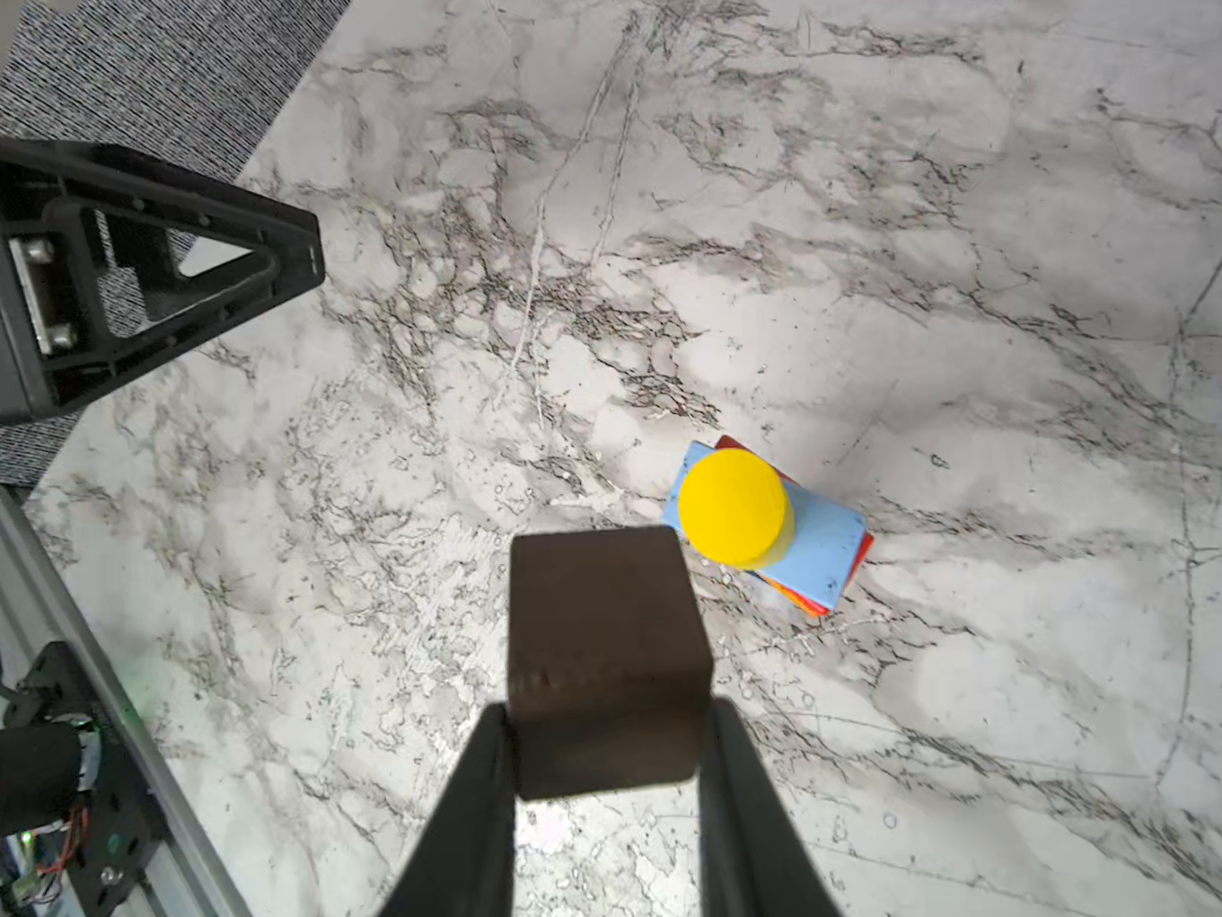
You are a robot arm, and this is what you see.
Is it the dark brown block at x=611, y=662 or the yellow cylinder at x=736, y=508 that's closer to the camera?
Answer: The dark brown block.
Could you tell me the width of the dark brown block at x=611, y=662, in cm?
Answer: 3cm.
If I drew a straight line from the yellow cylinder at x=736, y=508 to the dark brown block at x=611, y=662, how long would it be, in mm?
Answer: 86mm.
